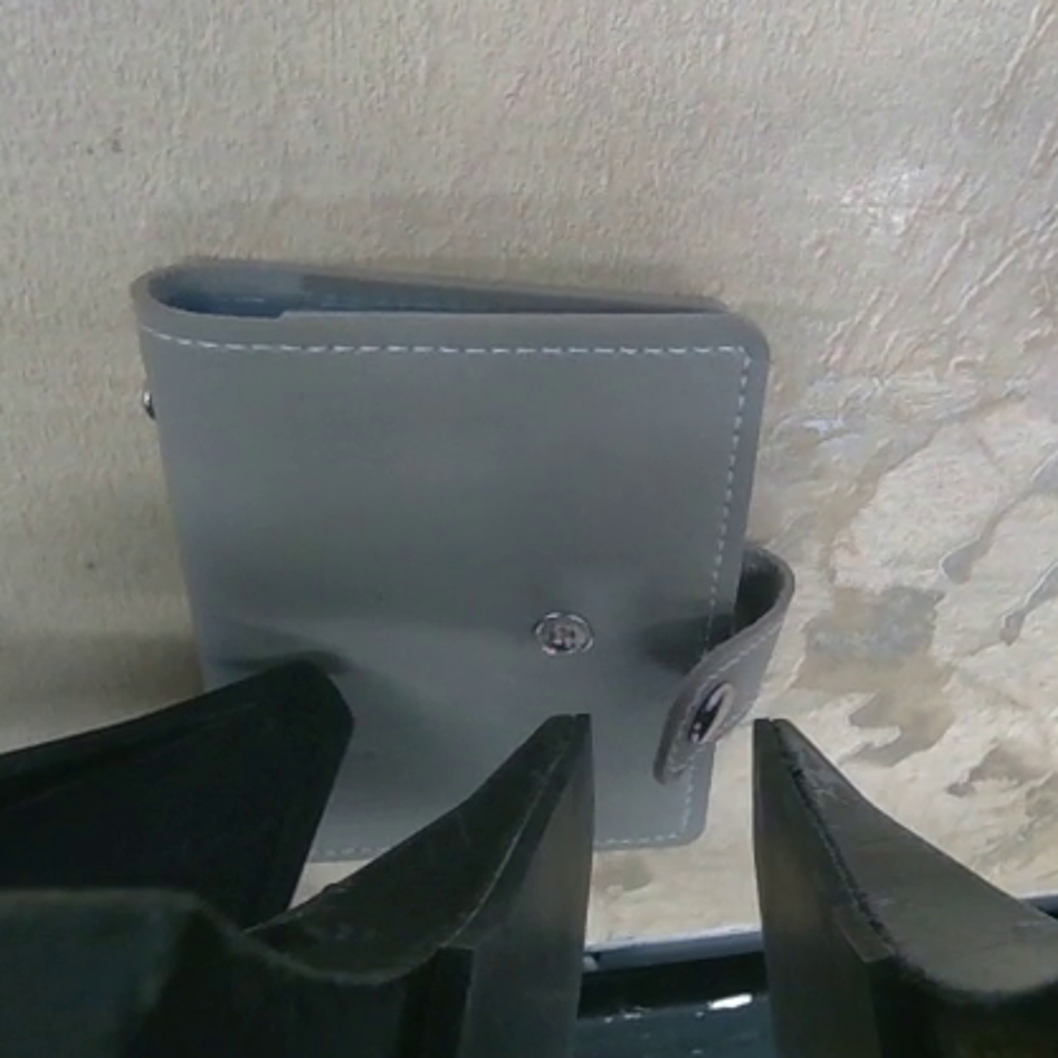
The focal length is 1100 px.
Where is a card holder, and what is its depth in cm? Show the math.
Pixel: (464, 454)
Edge pixels: (183, 563), (742, 541)
Size in the image = √((742 - 183)² + (563 - 541)²) = 559 px
True size ≈ 7.6 cm
Distance = focal length × true size / size in the image = 1100 × 7.6 / 559 = 15.0 cm
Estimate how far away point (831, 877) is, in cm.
8.8
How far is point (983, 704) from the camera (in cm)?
21.6
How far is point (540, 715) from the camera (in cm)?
17.5
